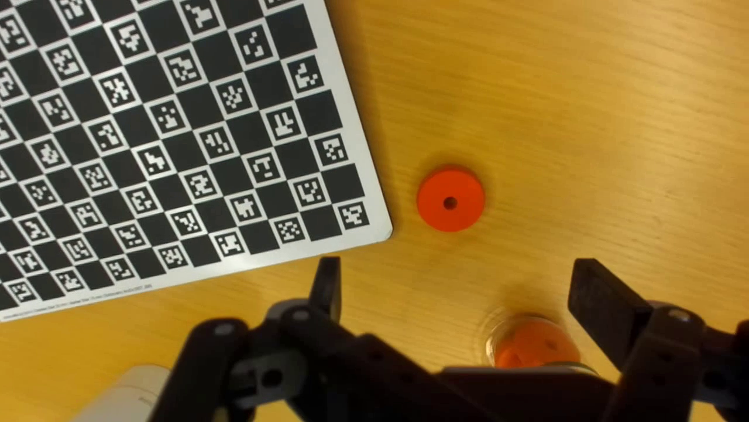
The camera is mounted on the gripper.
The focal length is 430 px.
How much is the width of the orange circle located at <451, 192>?
Answer: 3.7 centimetres
Please report the distance between the lens and the orange circle located at <451, 192>.
Answer: 23.4 centimetres
Tell me how far it is between the checkered board located at <188, 174> and the orange circle located at <451, 192>.
Answer: 14.9 centimetres
